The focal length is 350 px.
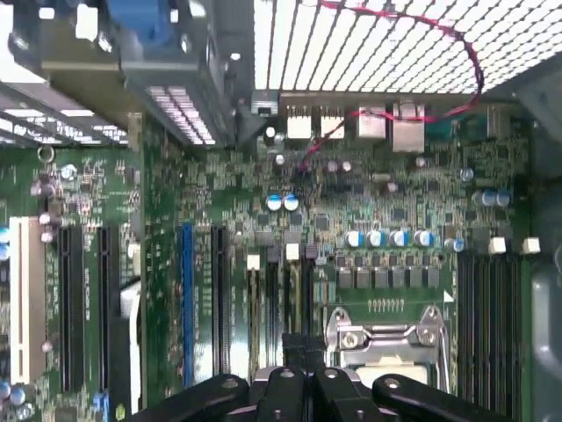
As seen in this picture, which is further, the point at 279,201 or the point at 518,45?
the point at 279,201

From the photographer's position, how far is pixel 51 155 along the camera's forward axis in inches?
7.53

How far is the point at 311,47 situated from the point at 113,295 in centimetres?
11.9

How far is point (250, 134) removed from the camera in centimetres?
19.7

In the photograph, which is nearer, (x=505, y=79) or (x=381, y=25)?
(x=381, y=25)

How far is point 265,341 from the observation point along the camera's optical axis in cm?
19.7

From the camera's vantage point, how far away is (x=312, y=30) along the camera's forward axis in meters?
0.107

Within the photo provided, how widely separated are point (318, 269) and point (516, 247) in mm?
110

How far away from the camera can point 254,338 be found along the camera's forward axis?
0.197m

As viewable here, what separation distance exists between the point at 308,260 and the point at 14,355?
0.159 m

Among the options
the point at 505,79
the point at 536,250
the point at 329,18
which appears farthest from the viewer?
the point at 536,250

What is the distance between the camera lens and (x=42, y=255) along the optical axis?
0.187 m

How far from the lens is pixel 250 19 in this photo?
0.100 metres

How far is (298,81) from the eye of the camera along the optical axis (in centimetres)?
15.1

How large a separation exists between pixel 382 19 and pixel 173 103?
0.070 meters

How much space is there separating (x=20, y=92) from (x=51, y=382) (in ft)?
0.529

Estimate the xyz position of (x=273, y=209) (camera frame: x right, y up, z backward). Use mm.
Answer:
(-3, 4, -192)

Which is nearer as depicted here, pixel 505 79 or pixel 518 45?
pixel 518 45

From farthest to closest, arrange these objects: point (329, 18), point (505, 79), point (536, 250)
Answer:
point (536, 250), point (505, 79), point (329, 18)

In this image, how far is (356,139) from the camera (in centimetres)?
18.0

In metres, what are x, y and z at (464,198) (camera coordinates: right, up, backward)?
(0.110, 0.011, -0.207)

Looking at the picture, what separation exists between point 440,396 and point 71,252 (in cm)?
18.5

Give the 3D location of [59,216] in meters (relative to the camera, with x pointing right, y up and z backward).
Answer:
(-0.121, 0.000, -0.190)
